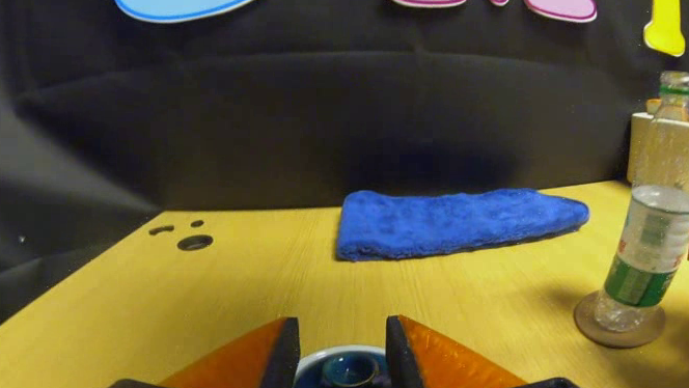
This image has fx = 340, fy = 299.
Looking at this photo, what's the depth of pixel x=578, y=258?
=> 30.8 centimetres
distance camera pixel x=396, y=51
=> 39.1 centimetres
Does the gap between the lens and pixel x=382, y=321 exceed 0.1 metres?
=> yes
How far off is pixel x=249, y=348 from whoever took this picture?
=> 12.0 centimetres
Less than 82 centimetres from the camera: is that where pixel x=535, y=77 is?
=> yes
